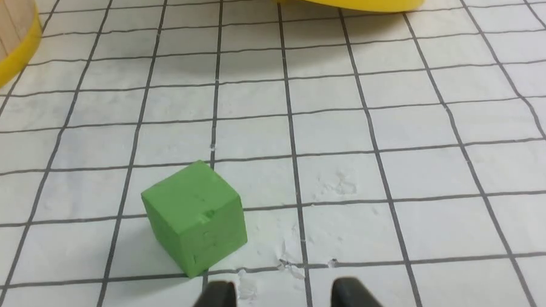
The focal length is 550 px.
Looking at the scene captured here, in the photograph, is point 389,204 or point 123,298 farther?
point 389,204

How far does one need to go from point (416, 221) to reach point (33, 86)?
0.914 ft

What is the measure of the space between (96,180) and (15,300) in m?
0.08

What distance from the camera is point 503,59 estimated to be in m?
0.39

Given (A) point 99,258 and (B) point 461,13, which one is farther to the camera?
(B) point 461,13

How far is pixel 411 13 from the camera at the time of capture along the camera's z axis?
441mm

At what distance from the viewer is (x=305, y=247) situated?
0.27 m

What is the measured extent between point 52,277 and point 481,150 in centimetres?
24.0

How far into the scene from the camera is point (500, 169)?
30.5 cm

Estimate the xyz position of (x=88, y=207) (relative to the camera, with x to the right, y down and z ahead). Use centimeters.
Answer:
(-10.0, 2.9, 29.6)

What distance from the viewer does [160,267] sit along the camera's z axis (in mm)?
263

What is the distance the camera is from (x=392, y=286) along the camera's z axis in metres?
0.25

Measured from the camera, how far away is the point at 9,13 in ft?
1.28

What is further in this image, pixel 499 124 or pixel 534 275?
pixel 499 124

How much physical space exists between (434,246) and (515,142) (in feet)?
0.32

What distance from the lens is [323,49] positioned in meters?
0.41

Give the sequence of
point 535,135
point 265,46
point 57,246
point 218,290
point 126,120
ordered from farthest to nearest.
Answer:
point 265,46, point 126,120, point 535,135, point 57,246, point 218,290

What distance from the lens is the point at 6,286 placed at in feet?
0.85

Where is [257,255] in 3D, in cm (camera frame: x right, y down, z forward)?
(-0.8, 5.0, 26.6)

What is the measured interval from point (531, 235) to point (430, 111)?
0.11m

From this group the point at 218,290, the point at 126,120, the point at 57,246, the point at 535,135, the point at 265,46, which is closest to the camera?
the point at 218,290

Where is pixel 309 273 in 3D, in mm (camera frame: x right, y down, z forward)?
(17, 57, 256)

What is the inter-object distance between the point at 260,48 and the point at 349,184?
0.16 m
